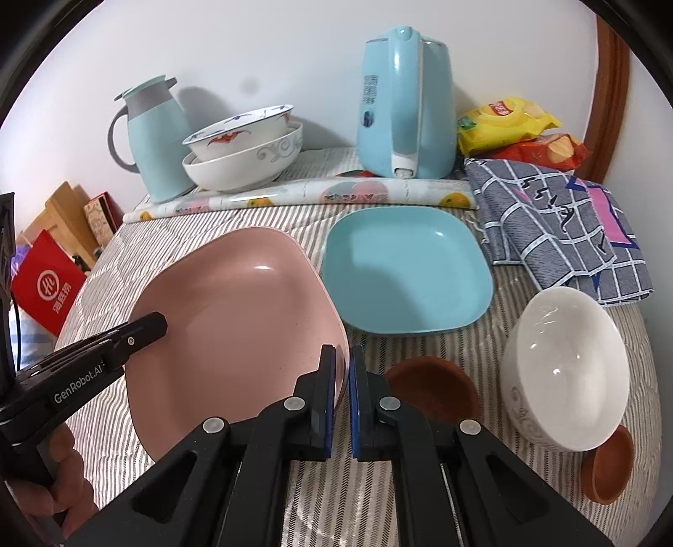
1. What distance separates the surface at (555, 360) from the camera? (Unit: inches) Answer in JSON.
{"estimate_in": 5.9}
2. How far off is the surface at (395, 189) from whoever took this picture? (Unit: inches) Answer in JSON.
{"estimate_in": 11.1}
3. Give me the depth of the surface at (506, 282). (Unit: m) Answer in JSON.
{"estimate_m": 0.222}
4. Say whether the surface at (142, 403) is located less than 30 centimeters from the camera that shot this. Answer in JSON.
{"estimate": true}
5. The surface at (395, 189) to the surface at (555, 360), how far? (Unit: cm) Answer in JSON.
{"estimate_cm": 24.5}
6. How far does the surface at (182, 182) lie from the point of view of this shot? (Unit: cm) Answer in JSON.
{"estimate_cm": 37.9}
